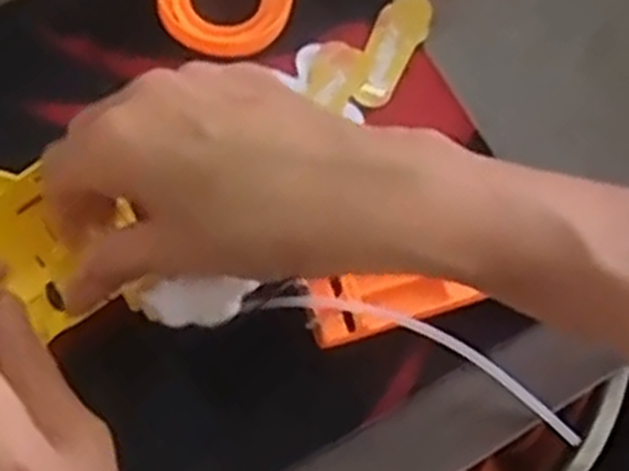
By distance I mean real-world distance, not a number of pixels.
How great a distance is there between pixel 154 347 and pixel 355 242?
11.1cm

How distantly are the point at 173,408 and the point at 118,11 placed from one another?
176mm

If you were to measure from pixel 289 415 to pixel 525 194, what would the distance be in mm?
131

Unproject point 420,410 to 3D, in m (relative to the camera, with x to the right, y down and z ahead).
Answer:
(0.040, 0.068, 0.377)

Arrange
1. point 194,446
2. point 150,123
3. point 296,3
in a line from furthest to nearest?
point 296,3 > point 194,446 > point 150,123

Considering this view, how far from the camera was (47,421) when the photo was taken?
0.285 m

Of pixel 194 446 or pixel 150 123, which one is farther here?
pixel 194 446

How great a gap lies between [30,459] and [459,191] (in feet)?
0.476

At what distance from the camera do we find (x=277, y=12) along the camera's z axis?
16.43 inches

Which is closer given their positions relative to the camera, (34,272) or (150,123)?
(150,123)

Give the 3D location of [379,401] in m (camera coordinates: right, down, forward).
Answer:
(0.024, 0.064, 0.375)

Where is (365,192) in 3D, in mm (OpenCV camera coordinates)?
(14, -12, 273)

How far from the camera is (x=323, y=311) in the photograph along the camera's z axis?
0.365 metres

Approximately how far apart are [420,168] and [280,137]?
0.135ft

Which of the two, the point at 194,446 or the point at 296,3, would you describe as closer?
the point at 194,446

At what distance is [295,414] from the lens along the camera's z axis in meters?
0.364

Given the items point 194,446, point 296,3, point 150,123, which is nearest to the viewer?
point 150,123

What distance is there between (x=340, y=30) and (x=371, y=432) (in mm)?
174

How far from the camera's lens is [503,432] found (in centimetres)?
37.9

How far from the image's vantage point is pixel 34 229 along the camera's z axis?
366 millimetres

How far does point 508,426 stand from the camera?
1.243 feet

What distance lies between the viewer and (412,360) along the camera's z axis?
37.7 cm

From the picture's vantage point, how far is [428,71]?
16.72 inches
